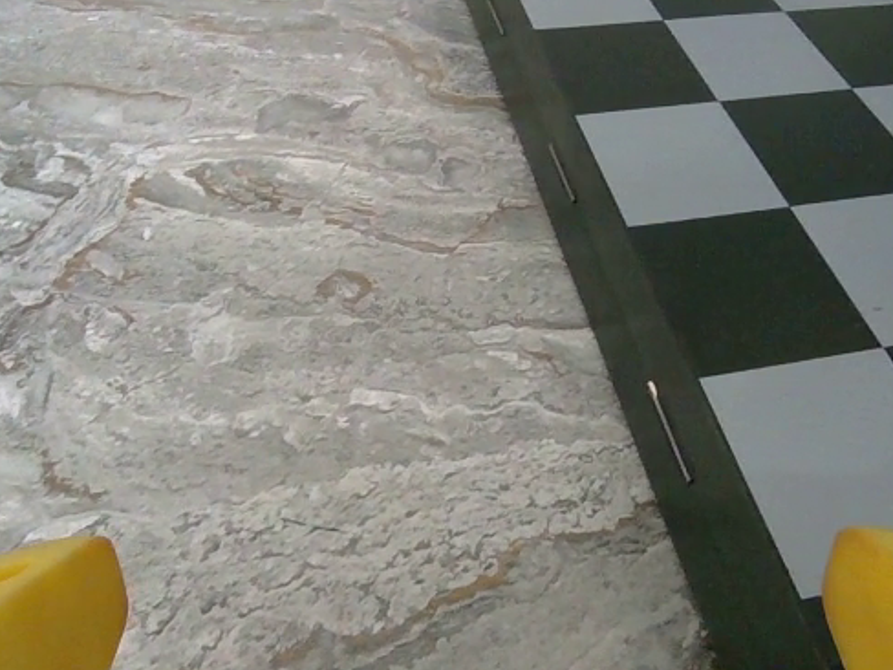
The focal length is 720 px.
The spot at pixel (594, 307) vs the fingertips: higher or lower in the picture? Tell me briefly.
In the picture, the spot at pixel (594, 307) appears higher than the fingertips.
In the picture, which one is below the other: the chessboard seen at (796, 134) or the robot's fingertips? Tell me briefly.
The robot's fingertips appear below the chessboard seen at (796, 134) in the picture.
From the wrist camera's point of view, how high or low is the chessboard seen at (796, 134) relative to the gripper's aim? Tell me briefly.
Just 3.3 centimetres up.
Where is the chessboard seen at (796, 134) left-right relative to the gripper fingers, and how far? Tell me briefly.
From here, 8.3 centimetres right.
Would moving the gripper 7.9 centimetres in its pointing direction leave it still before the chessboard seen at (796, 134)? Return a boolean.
True
